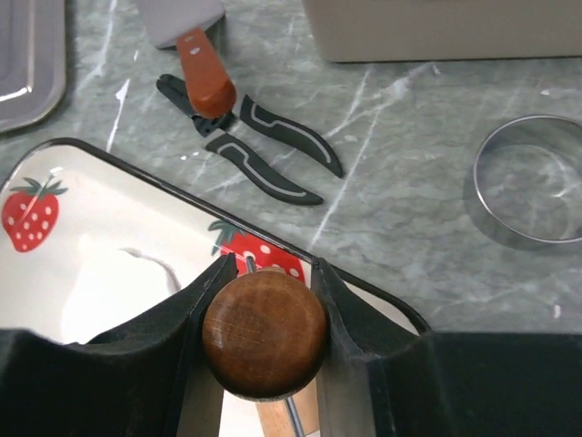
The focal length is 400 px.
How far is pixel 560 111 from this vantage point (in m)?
0.276

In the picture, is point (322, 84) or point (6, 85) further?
point (6, 85)

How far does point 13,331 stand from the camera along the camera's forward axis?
3.7 cm

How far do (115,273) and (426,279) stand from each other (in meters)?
0.223

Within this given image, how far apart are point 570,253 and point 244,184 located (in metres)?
0.225

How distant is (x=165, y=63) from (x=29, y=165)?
143mm

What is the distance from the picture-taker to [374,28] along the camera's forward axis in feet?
0.896

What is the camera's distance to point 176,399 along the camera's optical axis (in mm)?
75

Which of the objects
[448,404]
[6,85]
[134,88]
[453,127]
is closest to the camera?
[448,404]

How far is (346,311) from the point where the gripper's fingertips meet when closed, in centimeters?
6.2

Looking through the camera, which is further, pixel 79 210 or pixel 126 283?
pixel 79 210

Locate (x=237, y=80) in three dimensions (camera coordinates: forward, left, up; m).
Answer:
(0.326, 0.044, 0.114)

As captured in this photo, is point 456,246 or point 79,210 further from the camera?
point 79,210

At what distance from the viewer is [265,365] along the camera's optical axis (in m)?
0.084

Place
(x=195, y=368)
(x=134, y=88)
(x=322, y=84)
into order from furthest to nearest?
1. (x=134, y=88)
2. (x=322, y=84)
3. (x=195, y=368)

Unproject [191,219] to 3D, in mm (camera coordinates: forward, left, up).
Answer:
(291, 74, -1)

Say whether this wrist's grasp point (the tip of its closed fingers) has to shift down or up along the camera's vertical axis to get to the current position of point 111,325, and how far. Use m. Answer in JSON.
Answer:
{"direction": "down", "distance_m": 0.059}

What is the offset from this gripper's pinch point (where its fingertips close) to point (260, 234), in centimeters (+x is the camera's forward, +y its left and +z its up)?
(12.9, 1.5, 0.7)

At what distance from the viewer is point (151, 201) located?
0.301 meters

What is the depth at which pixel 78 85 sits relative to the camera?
0.352 meters

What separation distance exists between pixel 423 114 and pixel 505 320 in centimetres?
15.2

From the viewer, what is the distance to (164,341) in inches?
2.74

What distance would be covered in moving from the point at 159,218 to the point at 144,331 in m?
0.232

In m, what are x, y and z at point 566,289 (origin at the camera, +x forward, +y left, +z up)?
(0.245, -0.172, -0.044)

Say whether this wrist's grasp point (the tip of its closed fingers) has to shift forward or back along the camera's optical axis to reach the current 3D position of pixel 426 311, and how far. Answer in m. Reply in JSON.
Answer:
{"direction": "forward", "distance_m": 0.106}

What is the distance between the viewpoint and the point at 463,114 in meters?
0.286

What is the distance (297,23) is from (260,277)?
0.298 metres
